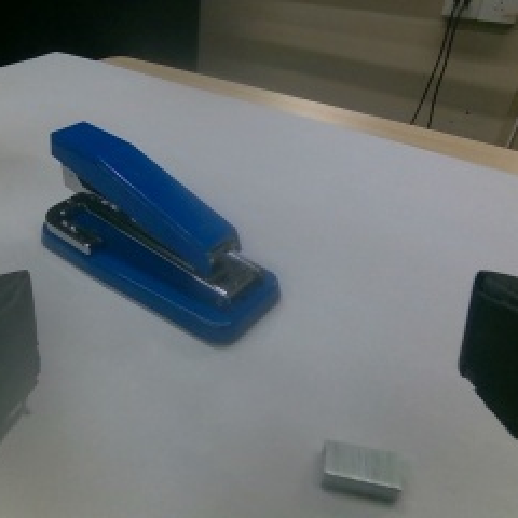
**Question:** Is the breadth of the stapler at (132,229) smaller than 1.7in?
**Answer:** No.

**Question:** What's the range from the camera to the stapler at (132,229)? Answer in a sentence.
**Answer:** The camera is 9.1in from the stapler at (132,229).

